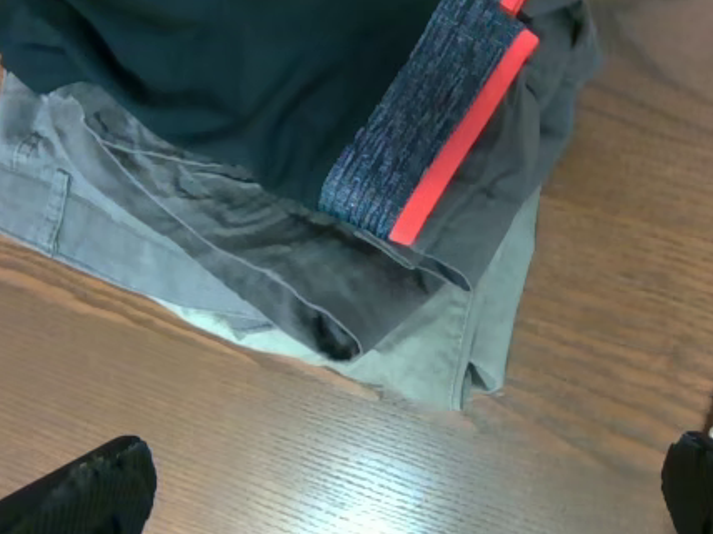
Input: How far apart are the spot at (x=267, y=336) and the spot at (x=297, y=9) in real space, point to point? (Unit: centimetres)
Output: 16.5 centimetres
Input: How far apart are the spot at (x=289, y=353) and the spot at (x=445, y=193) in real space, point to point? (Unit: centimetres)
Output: 12.7 centimetres
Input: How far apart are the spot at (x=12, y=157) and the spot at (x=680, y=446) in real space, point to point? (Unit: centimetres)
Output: 35.6 centimetres
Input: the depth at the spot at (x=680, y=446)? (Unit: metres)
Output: 0.086 metres
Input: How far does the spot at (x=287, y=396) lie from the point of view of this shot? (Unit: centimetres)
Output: 32.9 centimetres
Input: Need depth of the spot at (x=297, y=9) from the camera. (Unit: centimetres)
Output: 24.3 centimetres
